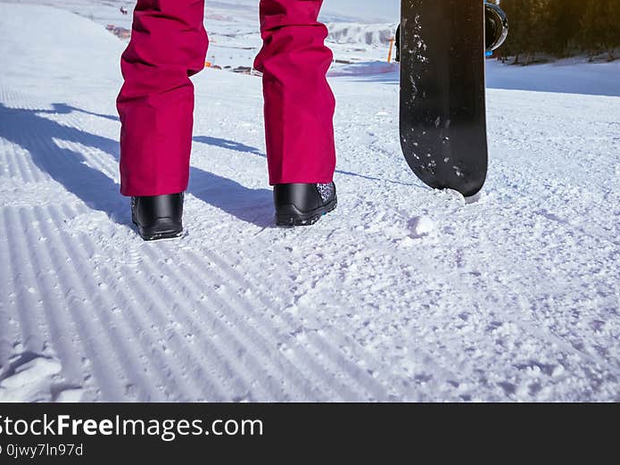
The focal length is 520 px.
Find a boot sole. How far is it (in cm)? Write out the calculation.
Pixel: (301, 216)
Opposite edges: (276, 220), (335, 207)
Size in the image = sqrt((335 - 276)^2 + (220 - 207)^2) = 60 px
Physical size ≈ 15.4 cm
Depth = focal length * physical size / size in the image = 520 * 15.4 / 60 = 133.5 cm
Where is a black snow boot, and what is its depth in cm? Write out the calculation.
Pixel: (302, 203)
Opposite edges: (275, 208), (335, 196)
Size in the image = sqrt((335 - 275)^2 + (208 - 196)^2) = 61 px
Physical size ≈ 15.6 cm
Depth = focal length * physical size / size in the image = 520 * 15.6 / 61 = 133.0 cm
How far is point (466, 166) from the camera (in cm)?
152.3
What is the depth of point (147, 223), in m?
1.23
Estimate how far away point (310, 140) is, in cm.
128.0
